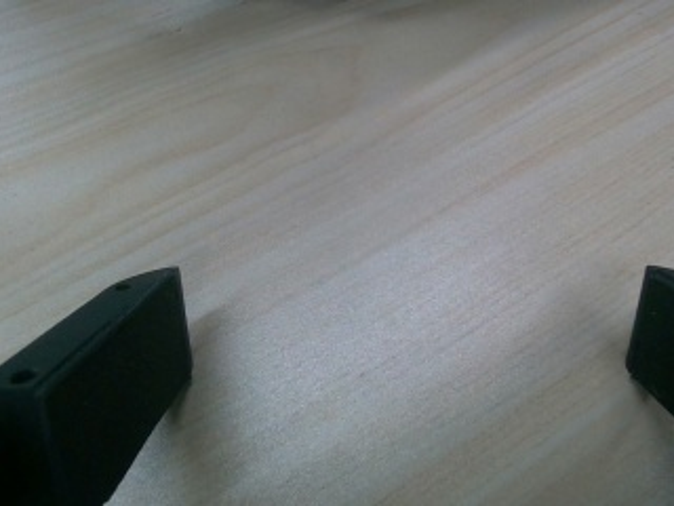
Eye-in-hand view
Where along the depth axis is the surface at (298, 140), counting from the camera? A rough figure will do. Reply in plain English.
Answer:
The range from the camera to the surface at (298, 140) is 12 cm.
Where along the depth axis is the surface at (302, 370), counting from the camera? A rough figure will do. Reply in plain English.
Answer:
The range from the camera to the surface at (302, 370) is 9 cm.
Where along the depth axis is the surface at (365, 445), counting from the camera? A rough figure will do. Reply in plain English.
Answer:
The range from the camera to the surface at (365, 445) is 9 cm.
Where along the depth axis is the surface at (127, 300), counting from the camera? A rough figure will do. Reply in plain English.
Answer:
The range from the camera to the surface at (127, 300) is 7 cm.
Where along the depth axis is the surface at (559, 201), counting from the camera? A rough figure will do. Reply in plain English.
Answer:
The range from the camera to the surface at (559, 201) is 11 cm.
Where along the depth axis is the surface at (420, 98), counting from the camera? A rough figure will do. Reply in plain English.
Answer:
The range from the camera to the surface at (420, 98) is 13 cm.
